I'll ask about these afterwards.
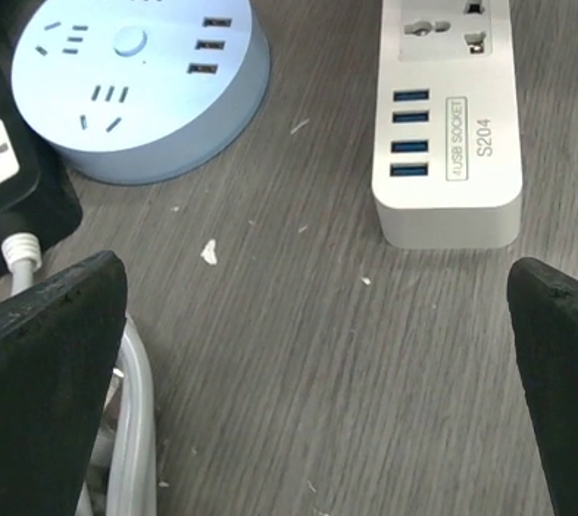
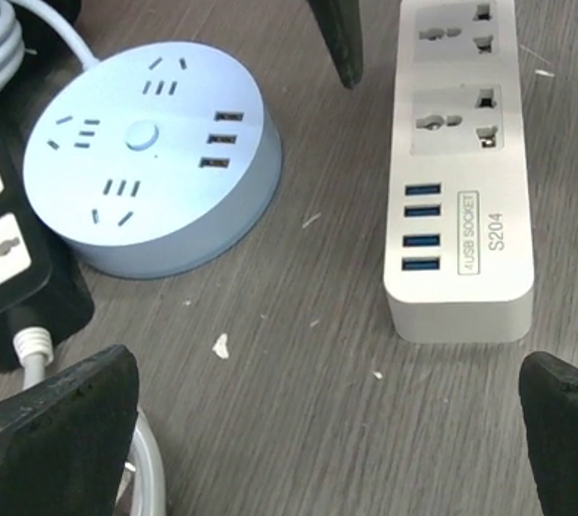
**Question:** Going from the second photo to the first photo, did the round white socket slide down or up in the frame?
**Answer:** up

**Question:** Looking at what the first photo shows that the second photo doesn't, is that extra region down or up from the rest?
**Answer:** down

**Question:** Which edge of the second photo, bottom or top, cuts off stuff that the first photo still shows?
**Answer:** bottom

